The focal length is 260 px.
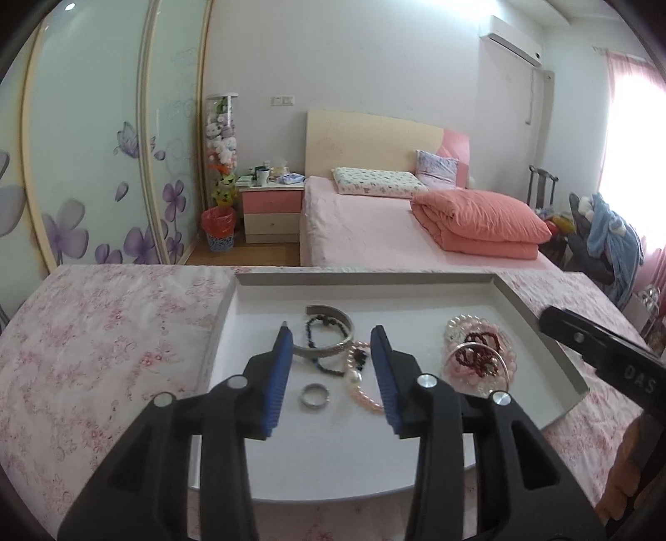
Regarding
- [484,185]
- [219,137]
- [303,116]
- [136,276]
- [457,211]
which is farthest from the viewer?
[484,185]

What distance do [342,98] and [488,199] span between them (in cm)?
137.8

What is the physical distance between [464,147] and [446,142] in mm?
206

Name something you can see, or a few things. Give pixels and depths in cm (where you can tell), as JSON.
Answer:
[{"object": "grey-walled white tray", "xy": [534, 335], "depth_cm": 21.5}, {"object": "silver cuff", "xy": [333, 348], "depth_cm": 20.4}, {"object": "silver ring", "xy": [315, 394]}, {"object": "red bin", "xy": [219, 229], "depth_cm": 168.8}, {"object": "pink nightstand", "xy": [273, 208], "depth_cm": 177.3}, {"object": "orange quilt", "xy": [479, 221], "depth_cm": 99.3}]

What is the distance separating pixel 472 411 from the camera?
0.065 m

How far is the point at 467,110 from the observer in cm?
179.1

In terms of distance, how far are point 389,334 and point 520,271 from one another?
1.057ft

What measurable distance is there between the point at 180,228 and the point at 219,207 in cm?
38.2

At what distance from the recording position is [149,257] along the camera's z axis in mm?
1174

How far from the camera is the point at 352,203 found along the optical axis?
4.926ft

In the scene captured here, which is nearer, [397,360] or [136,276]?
[397,360]

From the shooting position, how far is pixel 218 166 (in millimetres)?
1698

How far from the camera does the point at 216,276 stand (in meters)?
0.301

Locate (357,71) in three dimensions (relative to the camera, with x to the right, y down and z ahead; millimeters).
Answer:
(201, -1605, 1581)

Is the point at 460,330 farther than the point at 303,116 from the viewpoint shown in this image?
No

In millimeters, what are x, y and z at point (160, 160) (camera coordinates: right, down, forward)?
(-1014, -659, 1153)

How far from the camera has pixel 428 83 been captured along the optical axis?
1653mm

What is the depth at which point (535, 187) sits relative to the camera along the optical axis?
6.009 feet
